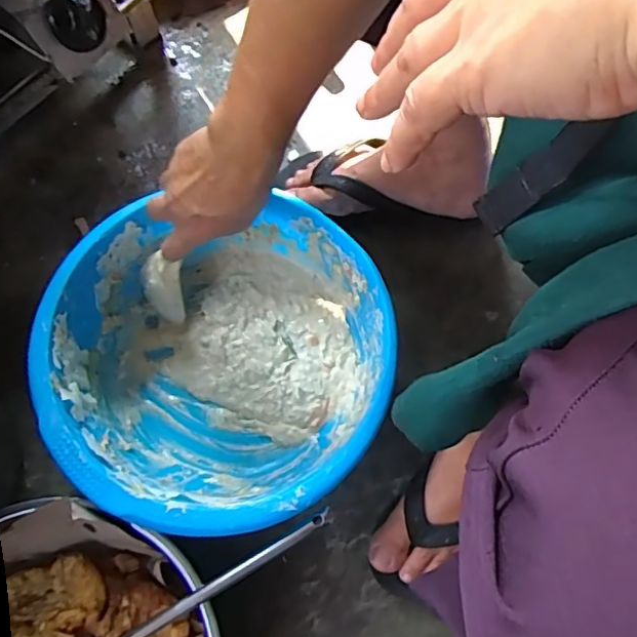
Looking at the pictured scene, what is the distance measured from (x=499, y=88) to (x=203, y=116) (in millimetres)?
578

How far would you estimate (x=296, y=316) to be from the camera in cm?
57.0

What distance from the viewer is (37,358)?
0.465 metres

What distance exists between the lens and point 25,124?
658 millimetres

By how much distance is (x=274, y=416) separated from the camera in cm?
55.0

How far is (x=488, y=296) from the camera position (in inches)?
23.70

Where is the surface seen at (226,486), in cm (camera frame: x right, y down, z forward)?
(-8.3, 15.0, 52.3)

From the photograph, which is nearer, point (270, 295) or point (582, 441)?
point (582, 441)

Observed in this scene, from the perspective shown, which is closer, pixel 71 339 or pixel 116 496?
pixel 116 496

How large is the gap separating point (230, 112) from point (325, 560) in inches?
15.08

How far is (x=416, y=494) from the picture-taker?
1.625 ft

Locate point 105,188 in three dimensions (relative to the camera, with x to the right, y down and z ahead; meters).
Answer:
(-0.234, -0.143, 0.640)

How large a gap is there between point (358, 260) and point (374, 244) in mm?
117

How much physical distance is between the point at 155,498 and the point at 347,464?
145 mm

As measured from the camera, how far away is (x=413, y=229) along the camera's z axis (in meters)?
0.616

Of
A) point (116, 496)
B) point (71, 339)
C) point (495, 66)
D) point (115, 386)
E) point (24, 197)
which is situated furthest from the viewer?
point (24, 197)

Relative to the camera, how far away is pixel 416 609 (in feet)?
1.669

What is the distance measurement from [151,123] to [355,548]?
1.662 feet

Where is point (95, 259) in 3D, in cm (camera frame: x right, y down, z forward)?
(-19.4, -5.2, 50.9)

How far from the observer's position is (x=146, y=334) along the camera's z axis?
58.5cm

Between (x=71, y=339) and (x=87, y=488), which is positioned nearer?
(x=87, y=488)

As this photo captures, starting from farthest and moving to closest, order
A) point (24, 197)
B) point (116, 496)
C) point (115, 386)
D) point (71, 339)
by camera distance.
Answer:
1. point (24, 197)
2. point (115, 386)
3. point (71, 339)
4. point (116, 496)

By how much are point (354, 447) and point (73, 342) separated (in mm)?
254
